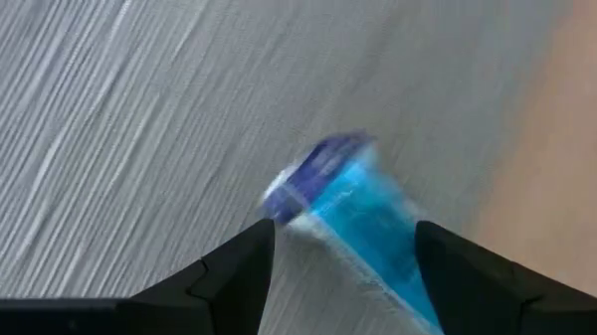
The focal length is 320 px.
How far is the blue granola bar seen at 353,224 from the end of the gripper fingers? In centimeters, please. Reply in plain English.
The blue granola bar seen at 353,224 is located 0.5 centimeters from the end effector's fingertips.
